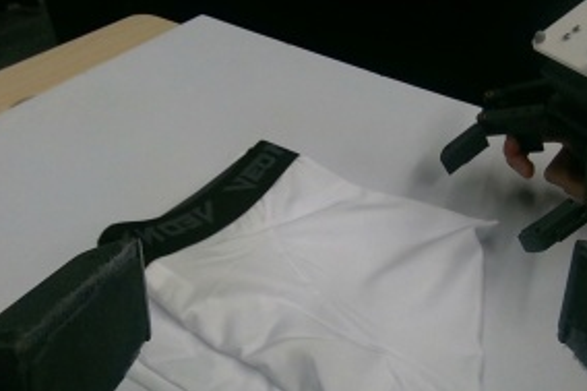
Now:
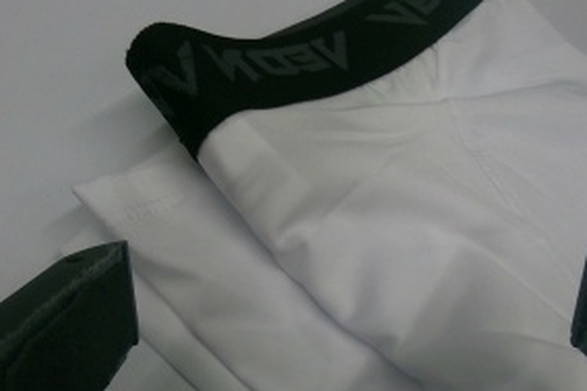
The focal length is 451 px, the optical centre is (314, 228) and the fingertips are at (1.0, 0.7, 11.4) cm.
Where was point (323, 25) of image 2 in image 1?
[199, 199]
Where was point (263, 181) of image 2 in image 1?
[171, 289]
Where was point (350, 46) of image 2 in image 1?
[214, 208]
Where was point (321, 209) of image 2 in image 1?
[202, 297]
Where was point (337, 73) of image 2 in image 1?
[207, 226]
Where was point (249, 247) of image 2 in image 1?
[169, 321]
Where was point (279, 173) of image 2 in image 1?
[178, 285]
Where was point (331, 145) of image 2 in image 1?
[205, 265]
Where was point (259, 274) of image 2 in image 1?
[175, 332]
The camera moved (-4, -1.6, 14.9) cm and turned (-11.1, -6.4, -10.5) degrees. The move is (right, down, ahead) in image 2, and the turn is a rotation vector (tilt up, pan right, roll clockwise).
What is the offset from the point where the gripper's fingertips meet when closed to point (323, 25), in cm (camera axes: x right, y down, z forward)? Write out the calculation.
Match in image 1: (199, 199)
Lens distortion: small
With the camera's turn undone = (199, 199) rotated by (11.1, 6.4, 10.5) degrees = (263, 95)
Disparity in y = 95 − 25 = 70 px
Pixels from centre = 95 − 228 = -133 px
Depth = (focal length × move down − pixels from centre × move ahead) ÷ disparity = (451 × (-1.6) − (-133) × 14.9) ÷ 70 = (-721.6 − (-1981.7)) ÷ 70 = 1260.1 ÷ 70 = 18.0 cm
Right of the camera = (x − centre x) × depth ÷ focal length = (323 − 314) × 18.0 ÷ 451 = 0.4 cm
Down from the camera = (y − centre y) × depth ÷ focal length = (25 − 228) × 18.0 ÷ 451 = -8.1 cm
From the fingertips = (right, down, depth) − fingertips = (0.4, -8.1, 18.0) − (1.0, 0.7, 11.4) = (-0.6, -8.8, 6.6) cm
Between the fingers? no
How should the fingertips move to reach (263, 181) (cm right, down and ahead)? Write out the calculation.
Match in image 1: (171, 289)
Lens distortion: small
With the camera's turn undone = (171, 289) rotated by (11.1, 6.4, 10.5) degrees = (224, 179)
Disparity in x = 224 − 263 = -39 px
Pixels from centre = 224 − 314 = -90 px
Depth = (focal length × move right − pixels from centre × move ahead) ÷ disparity = (451 × (-4) − (-90) × 14.9) ÷ (-39) = (-1804 − (-1341)) ÷ (-39) = -463 ÷ (-39) = 11.9 cm
Right of the camera = (x − centre x) × depth ÷ focal length = (263 − 314) × 11.9 ÷ 451 = -1.3 cm
Down from the camera = (y − centre y) × depth ÷ focal length = (181 − 228) × 11.9 ÷ 451 = -1.2 cm
From the fingertips = (right, down, depth) − fingertips = (-1.3, -1.2, 11.9) − (1.0, 0.7, 11.4) = (-2.3, -1.9, 0.5) cm
Between the fingers? maybe
